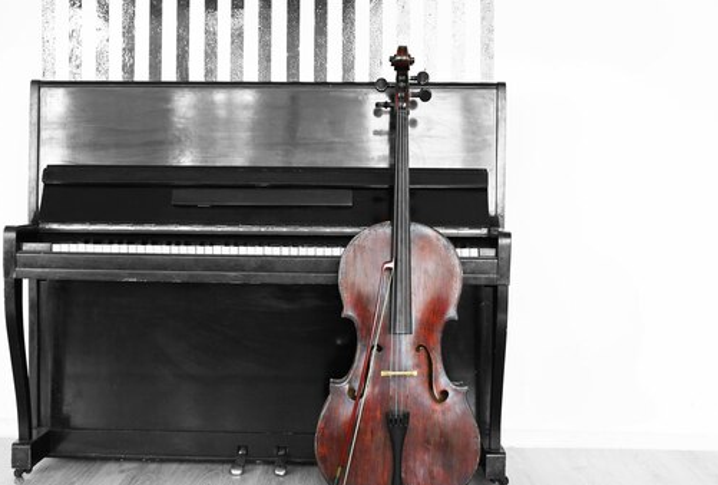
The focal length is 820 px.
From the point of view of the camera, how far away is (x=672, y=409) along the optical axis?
305 centimetres

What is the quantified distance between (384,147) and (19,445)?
1.48 metres

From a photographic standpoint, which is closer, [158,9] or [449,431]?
[449,431]

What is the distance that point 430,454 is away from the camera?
2179 mm

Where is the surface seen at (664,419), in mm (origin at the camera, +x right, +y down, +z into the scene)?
(1112, 645, 3048)

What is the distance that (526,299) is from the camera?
119 inches

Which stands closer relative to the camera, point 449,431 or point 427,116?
point 449,431

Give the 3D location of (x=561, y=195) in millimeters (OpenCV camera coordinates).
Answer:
(732, -169, 3010)

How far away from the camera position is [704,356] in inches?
120

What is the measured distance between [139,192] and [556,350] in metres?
1.59

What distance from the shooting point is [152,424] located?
8.95 feet

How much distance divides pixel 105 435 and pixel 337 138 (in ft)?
4.12

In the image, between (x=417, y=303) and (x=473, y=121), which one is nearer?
(x=417, y=303)

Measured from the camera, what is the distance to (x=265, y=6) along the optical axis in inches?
116

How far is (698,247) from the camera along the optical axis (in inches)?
119

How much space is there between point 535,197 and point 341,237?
935 millimetres

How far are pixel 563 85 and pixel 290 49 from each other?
1.00 m

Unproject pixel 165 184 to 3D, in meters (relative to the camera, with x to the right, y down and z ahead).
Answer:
(-0.60, -0.18, 2.54)

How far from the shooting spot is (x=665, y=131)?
9.90 feet

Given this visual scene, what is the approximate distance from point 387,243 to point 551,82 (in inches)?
46.8

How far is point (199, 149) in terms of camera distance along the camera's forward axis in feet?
8.87
